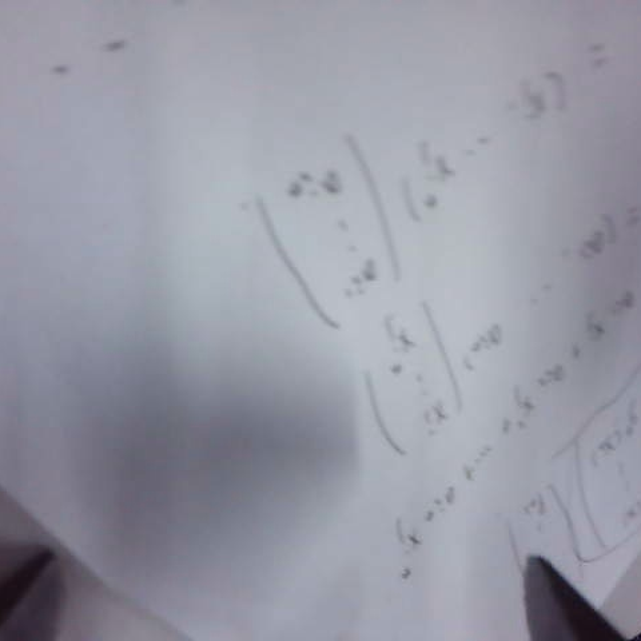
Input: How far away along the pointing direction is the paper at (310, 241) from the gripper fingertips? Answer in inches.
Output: 1.5 in
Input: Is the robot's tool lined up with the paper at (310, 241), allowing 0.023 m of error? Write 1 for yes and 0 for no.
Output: 0
